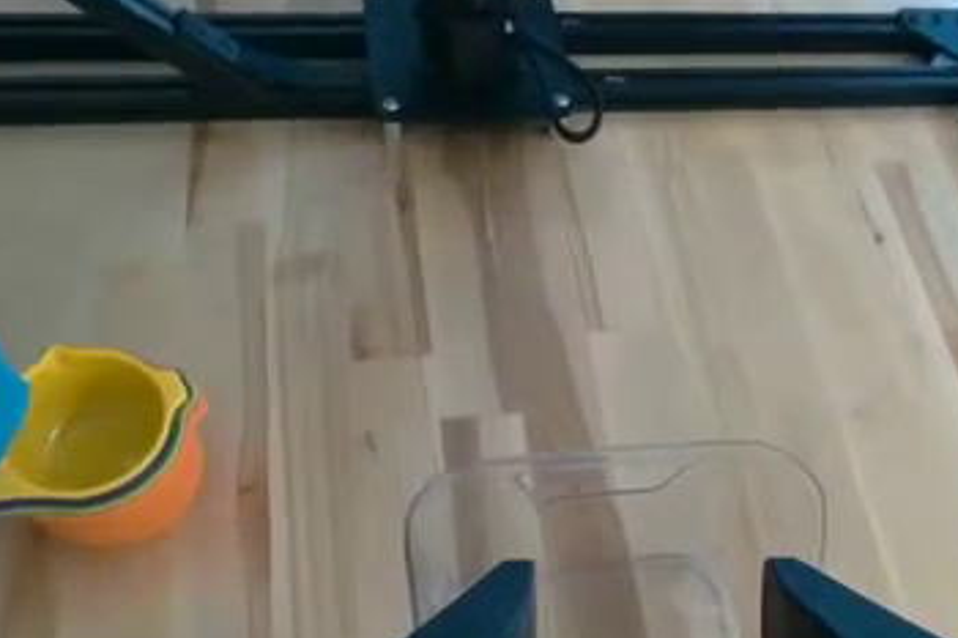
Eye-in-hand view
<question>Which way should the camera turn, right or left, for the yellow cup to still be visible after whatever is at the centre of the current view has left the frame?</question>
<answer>Left</answer>
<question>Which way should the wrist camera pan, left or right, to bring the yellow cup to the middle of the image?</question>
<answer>Left</answer>
